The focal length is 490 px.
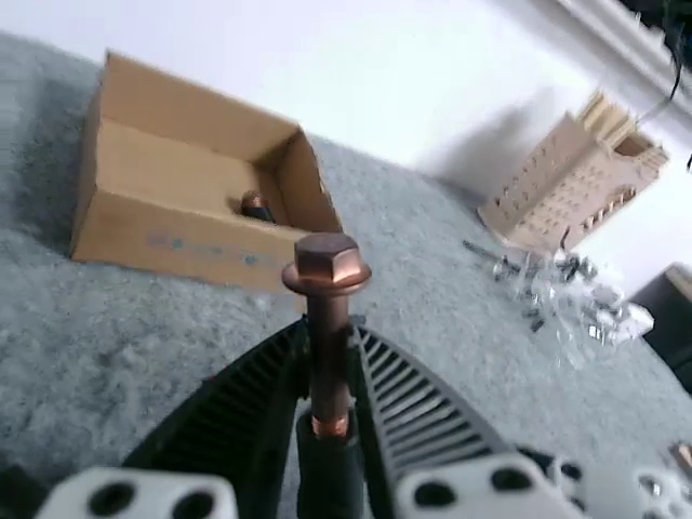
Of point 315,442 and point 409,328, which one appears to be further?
point 409,328

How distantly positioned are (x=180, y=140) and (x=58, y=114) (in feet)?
0.26

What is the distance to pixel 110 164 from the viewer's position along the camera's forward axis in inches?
12.46

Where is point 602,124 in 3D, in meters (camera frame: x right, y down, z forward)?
(0.286, -0.150, 0.545)

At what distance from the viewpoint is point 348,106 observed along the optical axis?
51.1 cm

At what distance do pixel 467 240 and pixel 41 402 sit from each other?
0.44 meters

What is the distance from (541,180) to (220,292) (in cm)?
41.0

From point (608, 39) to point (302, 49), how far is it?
0.34 m

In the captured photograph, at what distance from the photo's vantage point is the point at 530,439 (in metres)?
0.35

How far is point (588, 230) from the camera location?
1.997 feet

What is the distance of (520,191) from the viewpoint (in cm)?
57.5

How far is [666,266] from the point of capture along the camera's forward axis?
101.1cm

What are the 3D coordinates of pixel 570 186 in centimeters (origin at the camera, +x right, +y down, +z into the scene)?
(24.8, -8.1, 54.1)

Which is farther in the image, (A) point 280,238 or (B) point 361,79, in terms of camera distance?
(B) point 361,79

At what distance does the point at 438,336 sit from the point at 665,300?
2.896 feet

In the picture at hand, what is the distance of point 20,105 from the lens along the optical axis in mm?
314

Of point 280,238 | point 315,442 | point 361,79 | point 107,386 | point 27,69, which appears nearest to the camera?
point 315,442

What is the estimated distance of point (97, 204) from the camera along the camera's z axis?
0.754ft

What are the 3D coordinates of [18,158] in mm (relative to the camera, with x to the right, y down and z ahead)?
(-188, -59, 282)

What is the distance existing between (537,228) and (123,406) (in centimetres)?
50.4

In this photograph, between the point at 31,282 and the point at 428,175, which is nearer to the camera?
the point at 31,282

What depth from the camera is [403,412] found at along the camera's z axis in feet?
0.30

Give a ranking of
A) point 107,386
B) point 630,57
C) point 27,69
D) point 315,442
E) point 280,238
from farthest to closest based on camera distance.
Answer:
point 630,57 → point 27,69 → point 280,238 → point 107,386 → point 315,442
